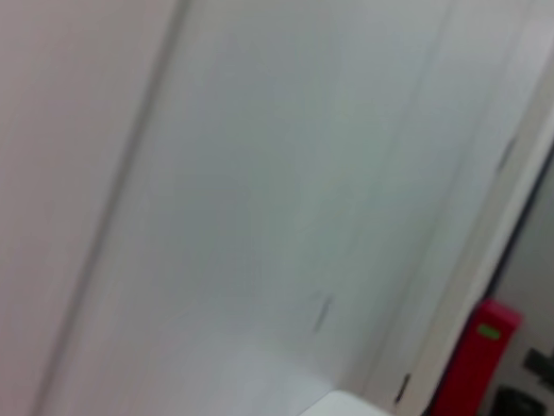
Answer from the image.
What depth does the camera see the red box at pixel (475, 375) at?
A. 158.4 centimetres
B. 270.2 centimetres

B.

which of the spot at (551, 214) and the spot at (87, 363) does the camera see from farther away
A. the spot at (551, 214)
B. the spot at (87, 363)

A.

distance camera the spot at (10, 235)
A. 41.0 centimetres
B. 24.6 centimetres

B.

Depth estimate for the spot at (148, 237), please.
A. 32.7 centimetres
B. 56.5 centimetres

A.

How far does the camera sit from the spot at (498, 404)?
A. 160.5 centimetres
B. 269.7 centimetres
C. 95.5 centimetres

B.

